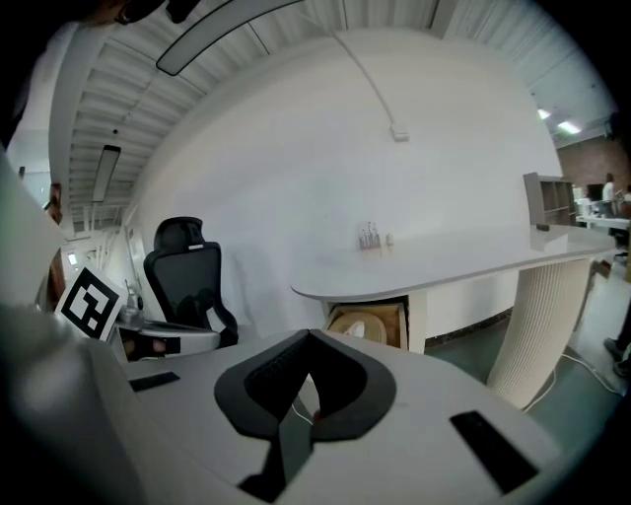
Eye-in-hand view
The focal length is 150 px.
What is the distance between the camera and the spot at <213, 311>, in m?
0.745

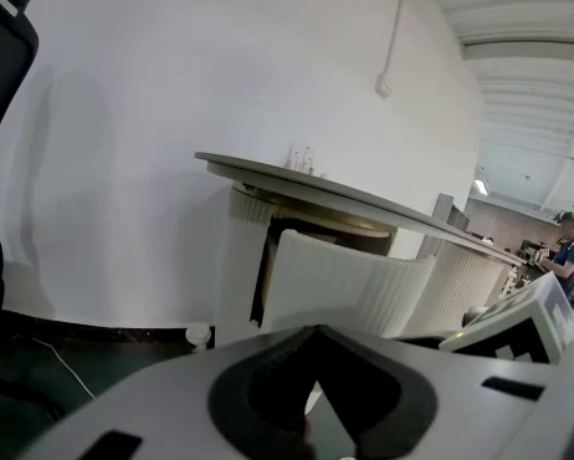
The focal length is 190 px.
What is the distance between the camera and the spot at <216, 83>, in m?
0.480

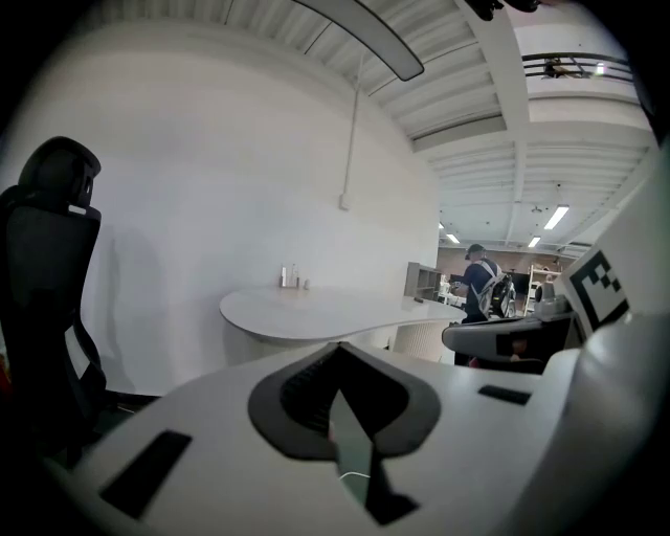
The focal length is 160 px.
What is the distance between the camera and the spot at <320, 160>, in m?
0.861

